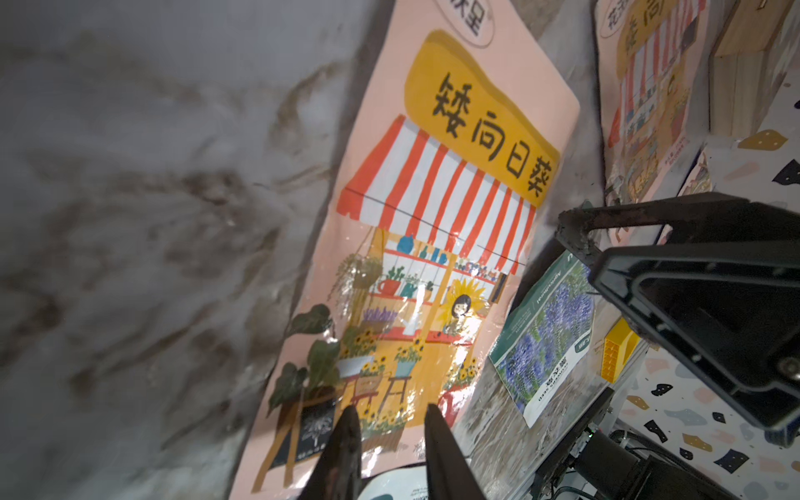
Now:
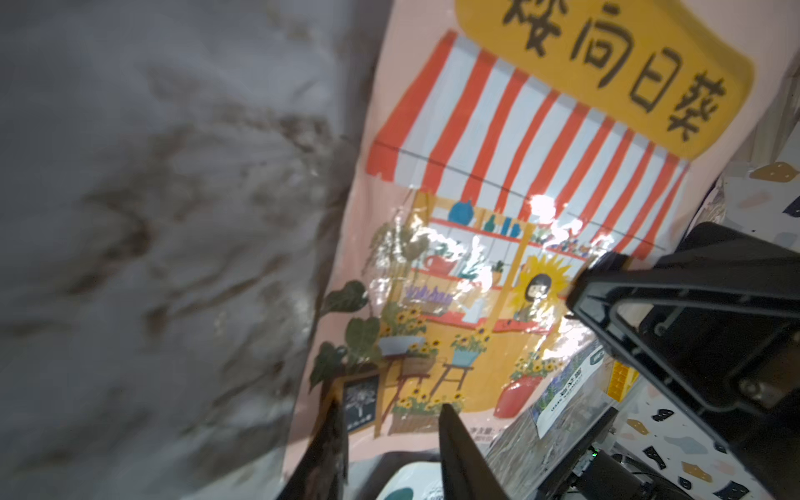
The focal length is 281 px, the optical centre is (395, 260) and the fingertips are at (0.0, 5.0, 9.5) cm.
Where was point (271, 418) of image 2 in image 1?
[225, 451]
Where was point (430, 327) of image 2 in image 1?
[379, 344]
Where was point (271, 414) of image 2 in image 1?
[225, 448]
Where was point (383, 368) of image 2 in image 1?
[339, 391]
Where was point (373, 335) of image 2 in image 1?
[334, 357]
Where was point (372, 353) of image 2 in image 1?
[331, 376]
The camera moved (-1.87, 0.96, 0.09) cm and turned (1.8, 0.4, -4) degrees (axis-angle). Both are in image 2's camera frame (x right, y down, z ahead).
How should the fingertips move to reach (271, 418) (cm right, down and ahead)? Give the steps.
In image 1: (225, 451)
Lens distortion: small
Without the rotation = (225, 451) rotated by (-1.8, -0.4, 4) degrees = (205, 452)
Shift in x = 205 - 271 = -66 px
Pixels from centre = 205 - 395 = -190 px
Depth = (focal length × move right - pixels from centre × move ahead) / shift = (281 × (-1.87) - (-190) × 0.09) / (-66) = (-525.47 - (-17.1)) / (-66) = -508.37 / (-66) = 7.7 cm
Right of the camera ≈ -3.4 cm
Down from the camera ≈ 4.0 cm
From the fingertips = (right, down, depth) - fingertips = (-3.4, 4.0, 7.7) - (0.0, 5.0, 9.5) = (-3.4, -1.0, -1.8) cm
Would the fingertips close on that exact spot? maybe
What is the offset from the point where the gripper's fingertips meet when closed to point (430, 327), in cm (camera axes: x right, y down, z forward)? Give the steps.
In image 1: (379, 344)
Lens distortion: small
Without the rotation = (379, 344) rotated by (-1.8, -0.4, 4) degrees = (371, 352)
Shift in x = 371 - 430 = -59 px
Pixels from centre = 371 - 395 = -24 px
Depth = (focal length × move right - pixels from centre × move ahead) / shift = (281 × (-1.87) - (-24) × 0.09) / (-59) = (-525.47 - (-2.16)) / (-59) = -523.31 / (-59) = 8.9 cm
Right of the camera = (x - centre x) × depth / focal length = (430 - 395) × 8.9 / 281 = 1.1 cm
Down from the camera = (y - centre y) × depth / focal length = (327 - 260) × 8.9 / 281 = 2.1 cm
From the fingertips = (right, down, depth) - fingertips = (1.1, 2.1, 8.9) - (0.0, 5.0, 9.5) = (1.1, -2.9, -0.6) cm
Would the fingertips close on that exact spot? no
